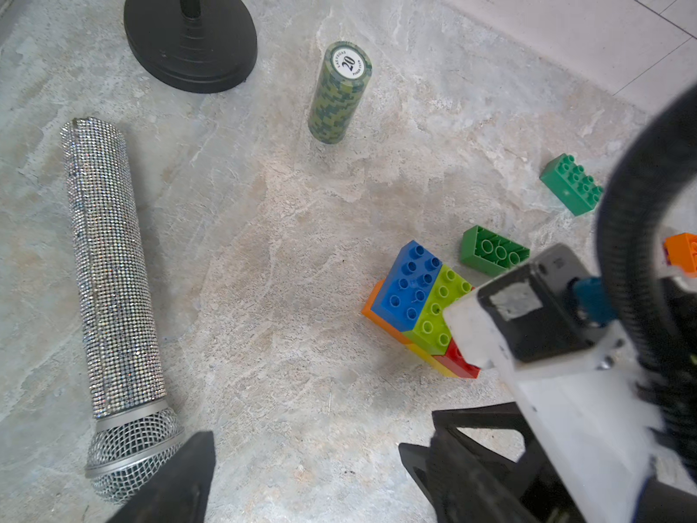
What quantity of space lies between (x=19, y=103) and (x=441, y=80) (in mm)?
401

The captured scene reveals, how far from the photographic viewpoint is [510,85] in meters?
0.40

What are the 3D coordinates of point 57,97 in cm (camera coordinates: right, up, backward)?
(-23.2, 12.3, -21.6)

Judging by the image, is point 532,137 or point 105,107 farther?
point 532,137

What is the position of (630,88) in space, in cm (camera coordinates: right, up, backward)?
(41.8, 24.1, -49.2)

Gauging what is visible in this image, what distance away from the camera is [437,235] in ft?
0.99

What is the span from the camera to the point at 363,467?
0.22 metres

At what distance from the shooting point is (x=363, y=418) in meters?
0.23

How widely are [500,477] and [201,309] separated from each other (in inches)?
8.34

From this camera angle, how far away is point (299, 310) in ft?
0.78

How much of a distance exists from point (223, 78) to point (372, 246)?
194 millimetres

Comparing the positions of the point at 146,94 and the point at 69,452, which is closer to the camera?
the point at 69,452

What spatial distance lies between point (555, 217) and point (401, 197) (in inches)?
7.72

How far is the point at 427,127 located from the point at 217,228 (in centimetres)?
24.6

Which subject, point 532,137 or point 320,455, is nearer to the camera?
point 320,455

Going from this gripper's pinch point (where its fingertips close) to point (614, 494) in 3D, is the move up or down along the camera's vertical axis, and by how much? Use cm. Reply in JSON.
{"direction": "down", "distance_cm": 1.8}

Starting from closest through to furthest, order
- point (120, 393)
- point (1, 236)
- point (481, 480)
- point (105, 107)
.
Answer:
point (481, 480) < point (120, 393) < point (1, 236) < point (105, 107)

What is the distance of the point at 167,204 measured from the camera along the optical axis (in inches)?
8.79

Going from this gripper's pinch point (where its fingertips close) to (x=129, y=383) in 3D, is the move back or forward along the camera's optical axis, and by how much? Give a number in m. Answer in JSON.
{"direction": "forward", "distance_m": 0.060}

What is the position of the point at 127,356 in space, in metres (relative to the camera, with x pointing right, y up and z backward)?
(-0.129, -0.052, -0.157)

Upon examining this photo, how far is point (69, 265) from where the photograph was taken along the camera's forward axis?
0.622 ft

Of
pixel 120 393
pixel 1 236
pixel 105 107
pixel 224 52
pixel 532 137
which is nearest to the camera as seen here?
pixel 120 393

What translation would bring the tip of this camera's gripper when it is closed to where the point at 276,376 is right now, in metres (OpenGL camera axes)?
(-0.047, -0.029, -0.124)

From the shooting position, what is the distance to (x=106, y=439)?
0.460 feet

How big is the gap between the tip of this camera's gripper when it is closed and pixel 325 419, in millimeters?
141

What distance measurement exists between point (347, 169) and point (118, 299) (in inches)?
8.38

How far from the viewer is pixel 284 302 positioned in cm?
23.4
